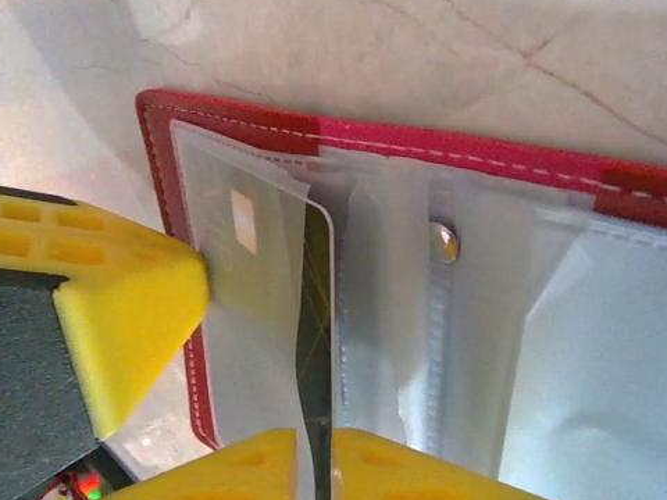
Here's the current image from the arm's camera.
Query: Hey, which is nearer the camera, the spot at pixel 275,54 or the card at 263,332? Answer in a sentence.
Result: Of the spot at pixel 275,54 and the card at 263,332, nearest the camera position is the spot at pixel 275,54.
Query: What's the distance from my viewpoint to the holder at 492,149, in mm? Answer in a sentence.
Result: As far as I can tell, the holder at 492,149 is 71 mm from the camera.
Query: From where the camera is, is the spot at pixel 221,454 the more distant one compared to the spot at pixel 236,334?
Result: No
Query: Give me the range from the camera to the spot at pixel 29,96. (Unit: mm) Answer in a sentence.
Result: The camera depth at the spot at pixel 29,96 is 174 mm.
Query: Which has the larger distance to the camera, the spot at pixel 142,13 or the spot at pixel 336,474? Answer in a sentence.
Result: Depth comparison of the spot at pixel 142,13 and the spot at pixel 336,474: the farther is the spot at pixel 142,13.
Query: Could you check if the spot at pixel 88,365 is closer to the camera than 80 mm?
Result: No
